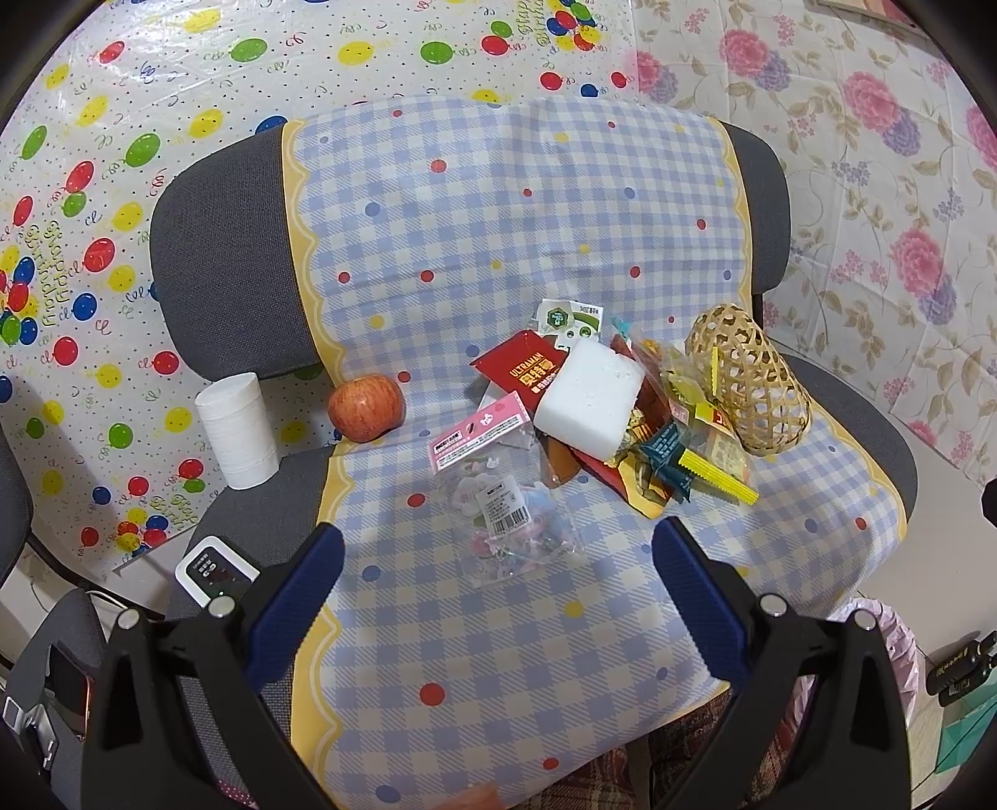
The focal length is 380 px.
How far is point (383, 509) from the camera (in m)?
0.31
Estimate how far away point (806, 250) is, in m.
0.47
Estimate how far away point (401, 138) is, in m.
0.30
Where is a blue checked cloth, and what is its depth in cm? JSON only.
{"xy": [444, 685], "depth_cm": 19.1}
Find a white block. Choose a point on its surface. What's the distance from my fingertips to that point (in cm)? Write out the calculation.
Where the fingertips would meet: pixel (496, 521), depth ≈ 13.1 cm
White block: pixel (586, 406), depth ≈ 28.7 cm
Ahead = object depth - fingertip depth = 28.7 - 13.1 = 15.6 cm
Right of the fingertips ≈ 6.8 cm
Down from the fingertips ≈ -4.6 cm
Distance = √(ahead² + right² + down²) = √(15.6² + 6.8² + (-4.6)²) = 17.6 cm
